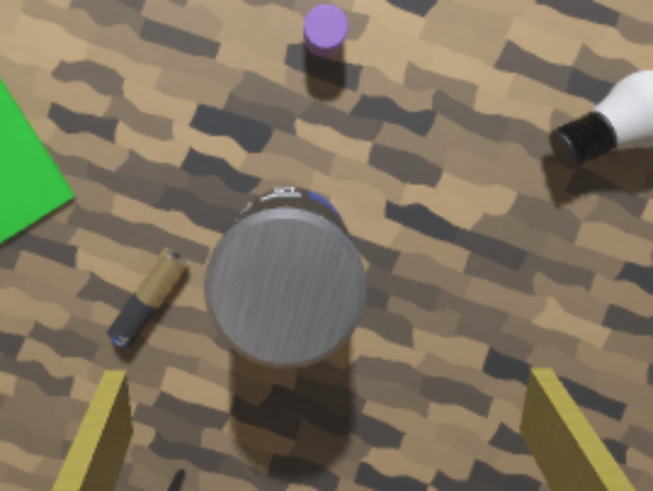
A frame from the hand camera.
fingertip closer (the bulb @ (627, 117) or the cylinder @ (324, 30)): The cylinder
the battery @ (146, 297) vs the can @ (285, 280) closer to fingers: The can
